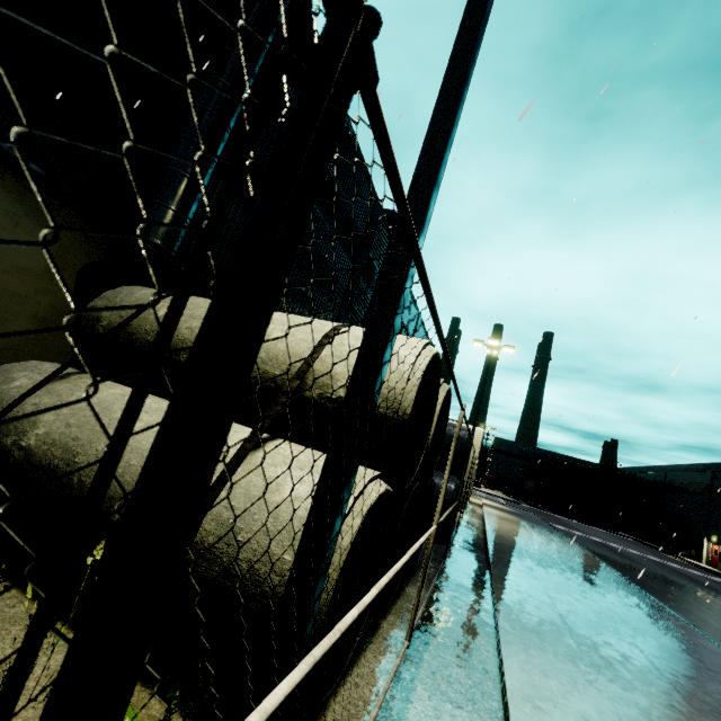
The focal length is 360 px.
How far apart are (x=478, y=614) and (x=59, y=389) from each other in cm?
729

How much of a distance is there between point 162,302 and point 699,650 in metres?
12.4

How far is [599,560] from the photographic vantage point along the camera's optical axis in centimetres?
1636

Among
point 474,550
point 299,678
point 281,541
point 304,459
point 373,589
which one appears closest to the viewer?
point 299,678

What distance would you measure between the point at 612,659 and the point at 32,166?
1263 cm

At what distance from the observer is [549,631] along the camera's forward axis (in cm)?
598

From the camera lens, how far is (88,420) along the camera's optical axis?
398cm

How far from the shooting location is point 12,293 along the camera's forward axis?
665cm

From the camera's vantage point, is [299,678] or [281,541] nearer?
[299,678]

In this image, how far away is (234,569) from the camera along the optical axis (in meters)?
2.79

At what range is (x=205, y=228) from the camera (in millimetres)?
542

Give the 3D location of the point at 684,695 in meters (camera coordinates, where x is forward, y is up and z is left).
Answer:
(5.12, -4.76, -4.60)

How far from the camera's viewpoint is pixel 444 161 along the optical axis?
2760 mm

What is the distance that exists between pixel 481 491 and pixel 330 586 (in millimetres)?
56016

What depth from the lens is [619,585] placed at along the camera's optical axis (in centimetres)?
1195

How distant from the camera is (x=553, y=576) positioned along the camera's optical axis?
33.7 feet

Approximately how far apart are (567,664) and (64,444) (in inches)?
273

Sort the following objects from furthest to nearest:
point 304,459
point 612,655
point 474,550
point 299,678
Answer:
1. point 474,550
2. point 612,655
3. point 304,459
4. point 299,678

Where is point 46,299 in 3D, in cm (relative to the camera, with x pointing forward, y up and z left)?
(714, 122, 622)

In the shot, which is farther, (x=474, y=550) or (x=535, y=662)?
(x=474, y=550)

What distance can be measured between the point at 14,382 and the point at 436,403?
5723 mm

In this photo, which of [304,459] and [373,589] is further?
[304,459]

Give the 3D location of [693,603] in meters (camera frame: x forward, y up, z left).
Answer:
(14.49, -9.76, -13.38)
